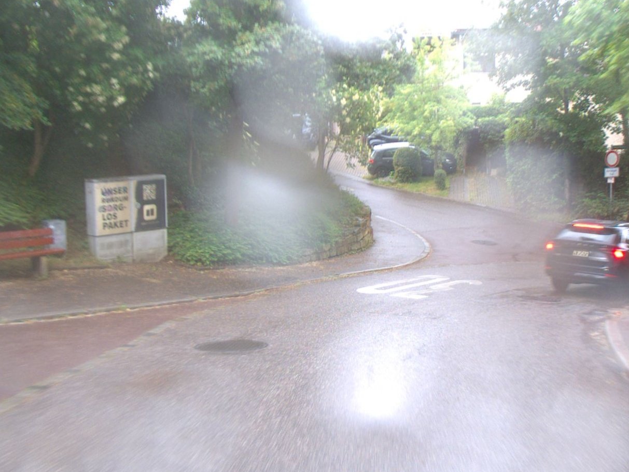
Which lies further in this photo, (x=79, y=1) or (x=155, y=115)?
(x=155, y=115)

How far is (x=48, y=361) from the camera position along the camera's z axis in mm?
8403

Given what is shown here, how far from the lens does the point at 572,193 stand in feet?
104

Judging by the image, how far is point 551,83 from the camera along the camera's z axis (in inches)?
1086

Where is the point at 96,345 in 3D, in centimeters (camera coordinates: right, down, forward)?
(-235, 113, 934)

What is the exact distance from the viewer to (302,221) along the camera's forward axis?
19730 mm

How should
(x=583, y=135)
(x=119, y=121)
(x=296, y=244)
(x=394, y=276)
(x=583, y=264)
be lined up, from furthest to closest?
(x=583, y=135) → (x=296, y=244) → (x=394, y=276) → (x=119, y=121) → (x=583, y=264)

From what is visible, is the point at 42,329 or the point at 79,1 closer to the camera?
the point at 42,329

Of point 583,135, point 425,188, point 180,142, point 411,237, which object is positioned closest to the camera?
point 180,142

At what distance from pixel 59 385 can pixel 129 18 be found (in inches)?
357

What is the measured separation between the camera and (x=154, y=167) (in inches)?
787

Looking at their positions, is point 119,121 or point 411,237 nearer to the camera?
point 119,121

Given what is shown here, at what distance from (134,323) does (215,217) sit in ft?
25.0

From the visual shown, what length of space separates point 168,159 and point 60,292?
749 cm

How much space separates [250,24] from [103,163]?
586 centimetres

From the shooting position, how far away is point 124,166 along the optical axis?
19373 millimetres

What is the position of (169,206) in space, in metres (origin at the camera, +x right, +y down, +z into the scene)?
(-3.19, -0.63, 18.86)

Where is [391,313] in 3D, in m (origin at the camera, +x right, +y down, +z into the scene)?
(1.14, 1.09, 12.30)

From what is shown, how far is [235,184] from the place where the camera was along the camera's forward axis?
1739cm

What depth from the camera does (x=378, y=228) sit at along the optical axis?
26.6m

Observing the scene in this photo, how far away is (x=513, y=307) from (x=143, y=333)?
6359 millimetres

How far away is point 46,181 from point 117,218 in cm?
248

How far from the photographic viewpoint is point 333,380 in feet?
24.8
